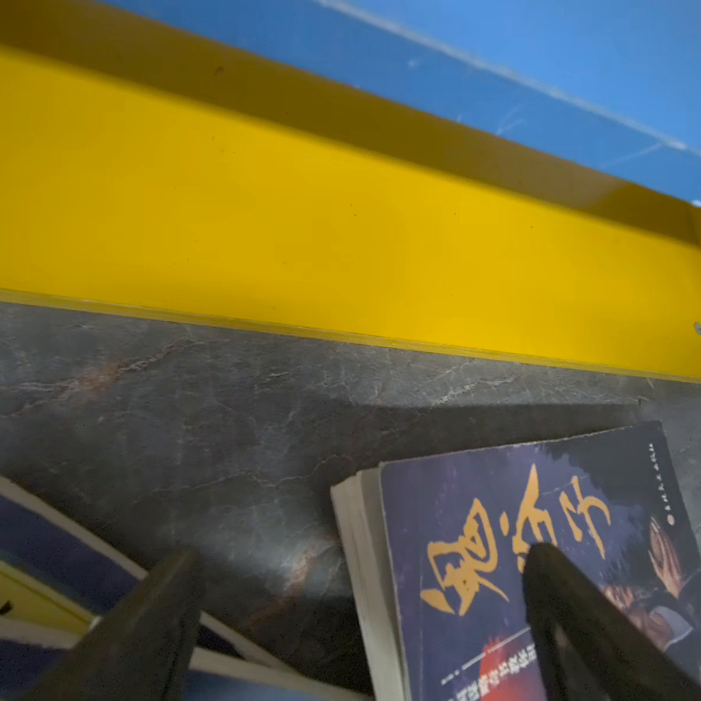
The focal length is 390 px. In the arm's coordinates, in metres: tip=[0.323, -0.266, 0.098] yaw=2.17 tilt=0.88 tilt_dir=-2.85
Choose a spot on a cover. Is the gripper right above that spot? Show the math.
Cover: pixel (589, 495)
Where the gripper would land: (283, 542)
Error right in the image: about 0.151 m
Error up in the image: about 0.018 m
Image right, in the arm's axes = (cos(yaw), sin(yaw)) = (cos(2.17), sin(2.17)) = (-0.564, 0.826)
Image up, in the arm's axes = (-sin(yaw), cos(yaw)) = (-0.826, -0.564)
Move = error right * image right + error up * image up = 0.151 * (-0.564, 0.826) + 0.018 * (-0.826, -0.564) = (-0.100, 0.115) m
Target = tip + move = (0.323, -0.266) + (-0.100, 0.115) = (0.223, -0.151) m
Distance to move = sqrt((-0.100)^2 + 0.115^2) = 0.152 m
Lined up (within 0.02 m)? 0.152 >= 0.02, so no
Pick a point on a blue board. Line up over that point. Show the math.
Blue board: pixel (635, 89)
Where the gripper would land: (283, 542)
Error right in the image: about 0.046 m
Error up in the image: about 0.097 m
Image right, in the arm's axes = (cos(yaw), sin(yaw)) = (cos(2.17), sin(2.17)) = (-0.564, 0.826)
Image up, in the arm's axes = (-sin(yaw), cos(yaw)) = (-0.826, -0.564)
Move = error right * image right + error up * image up = 0.046 * (-0.564, 0.826) + 0.097 * (-0.826, -0.564) = (-0.106, -0.017) m
Target = tip + move = (0.323, -0.266) + (-0.106, -0.017) = (0.217, -0.283) m
Distance to move = sqrt((-0.106)^2 + (-0.017)^2) = 0.107 m
Already lined up (within 0.02 m)? 0.107 >= 0.02, so no
